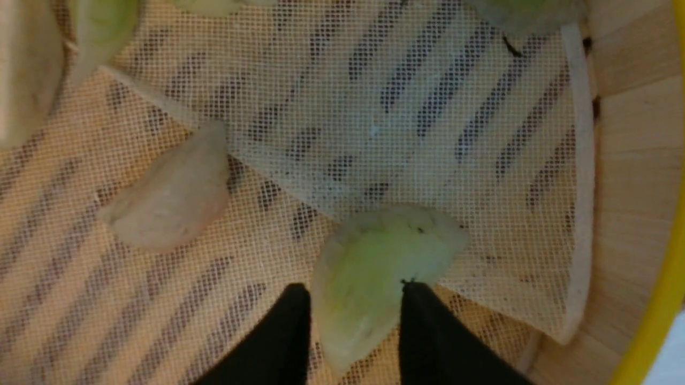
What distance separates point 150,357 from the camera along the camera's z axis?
156 mm

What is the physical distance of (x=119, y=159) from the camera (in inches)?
6.01

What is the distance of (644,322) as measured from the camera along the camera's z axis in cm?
11.4

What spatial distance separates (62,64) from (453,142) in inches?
4.89

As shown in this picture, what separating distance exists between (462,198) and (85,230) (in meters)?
0.12

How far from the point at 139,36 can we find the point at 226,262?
0.251 feet

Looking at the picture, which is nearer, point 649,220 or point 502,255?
point 649,220

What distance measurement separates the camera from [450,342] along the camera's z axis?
0.285 feet

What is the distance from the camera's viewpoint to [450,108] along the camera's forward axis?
0.15 metres

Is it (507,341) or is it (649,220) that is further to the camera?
(507,341)

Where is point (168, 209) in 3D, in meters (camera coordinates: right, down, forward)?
(-0.050, 0.003, 0.137)

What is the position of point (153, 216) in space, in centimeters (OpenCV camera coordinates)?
(-5.4, 0.5, 13.7)

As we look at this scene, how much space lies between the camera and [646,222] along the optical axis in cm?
12.5

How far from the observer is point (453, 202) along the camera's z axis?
15.4 cm

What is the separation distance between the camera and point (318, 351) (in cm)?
15.5

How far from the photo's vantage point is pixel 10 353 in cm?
15.5

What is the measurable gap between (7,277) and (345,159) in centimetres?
11.4

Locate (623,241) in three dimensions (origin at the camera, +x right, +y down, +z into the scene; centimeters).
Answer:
(7.7, 1.2, 13.4)

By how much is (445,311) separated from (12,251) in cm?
13.8

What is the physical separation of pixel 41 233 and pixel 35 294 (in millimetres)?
19
